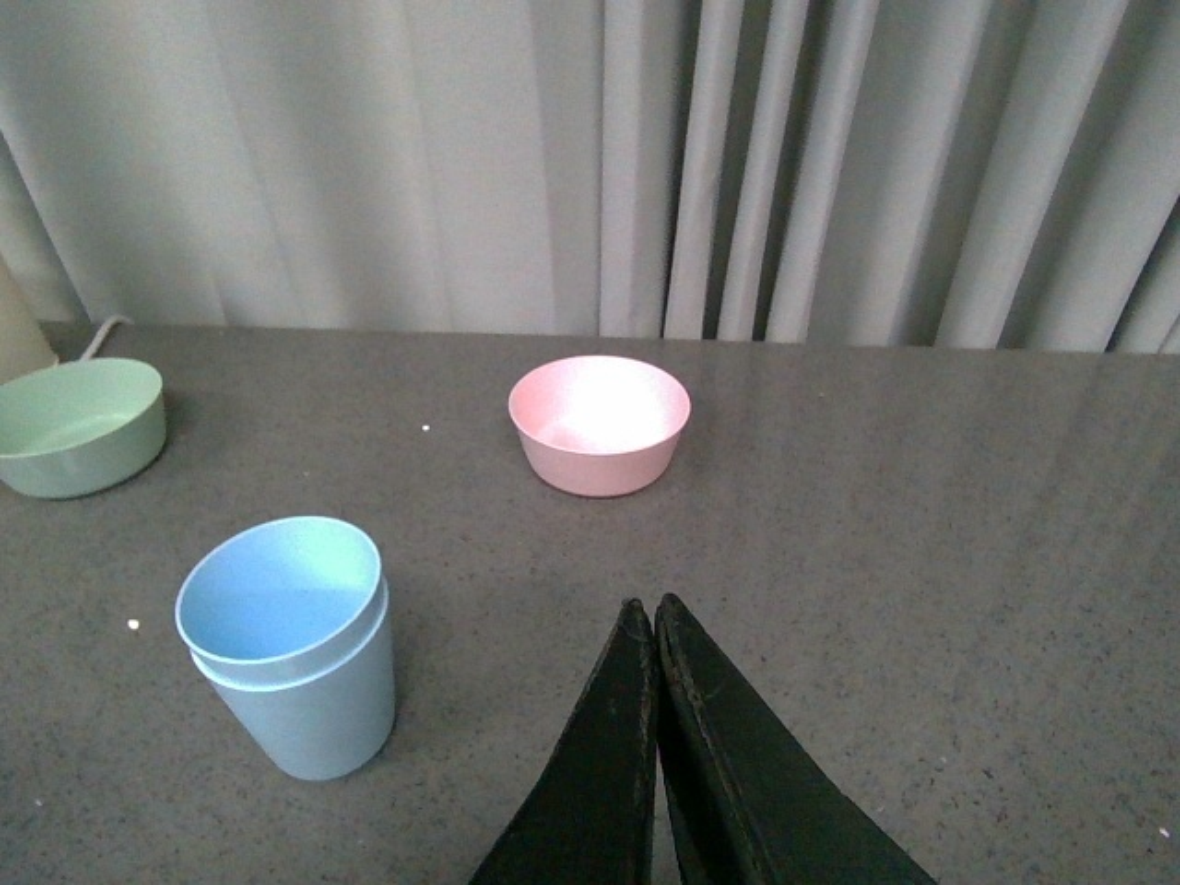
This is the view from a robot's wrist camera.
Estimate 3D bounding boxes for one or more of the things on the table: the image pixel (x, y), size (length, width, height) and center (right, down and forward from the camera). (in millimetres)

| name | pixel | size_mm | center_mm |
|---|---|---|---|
| light blue cup | [286, 620] | [77, 75, 92] | [-122, 95, 315] |

